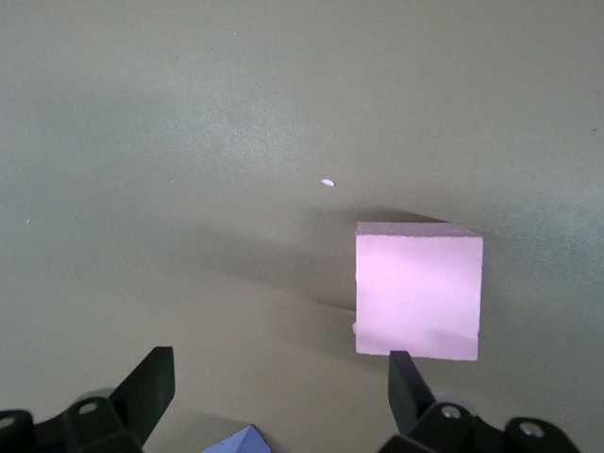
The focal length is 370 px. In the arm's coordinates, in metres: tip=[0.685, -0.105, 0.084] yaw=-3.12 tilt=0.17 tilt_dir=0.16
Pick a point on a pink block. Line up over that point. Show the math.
Pink block: at (418, 269)
Spot straight below the gripper: (311, 306)
Error right in the picture ≈ 0.062 m
Error up in the picture ≈ 0.041 m
Picture right, in the arm's axes = (cos(yaw), sin(yaw)) = (cos(-3.12), sin(-3.12)) = (-1.000, -0.022)
Picture up, in the arm's axes = (-sin(yaw), cos(yaw)) = (0.022, -1.000)
Move = error right * picture right + error up * picture up = 0.062 * (-1.000, -0.022) + 0.041 * (0.022, -1.000) = (-0.061, -0.042) m
Goal = tip + move = (0.685, -0.105) + (-0.061, -0.042) = (0.624, -0.147) m
Length of the move = sqrt((-0.061)^2 + (-0.042)^2) = 0.074 m
Already lined up (within 0.02 m)? 0.074 >= 0.02, so no
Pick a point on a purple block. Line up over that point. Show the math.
Purple block: at (243, 436)
Spot straight below the gripper: (311, 306)
Error right in the picture ≈ -0.050 m
Error up in the picture ≈ -0.095 m
Picture right, in the arm's axes = (cos(yaw), sin(yaw)) = (cos(-3.12), sin(-3.12)) = (-1.000, -0.022)
Picture up, in the arm's axes = (-sin(yaw), cos(yaw)) = (0.022, -1.000)
Move = error right * picture right + error up * picture up = -0.050 * (-1.000, -0.022) + (-0.095) * (0.022, -1.000) = (0.048, 0.096) m
Goal = tip + move = (0.685, -0.105) + (0.048, 0.096) = (0.733, -0.009) m
Length of the move = sqrt(0.048^2 + 0.096^2) = 0.107 m
Already lined up (within 0.02 m)? 0.107 >= 0.02, so no
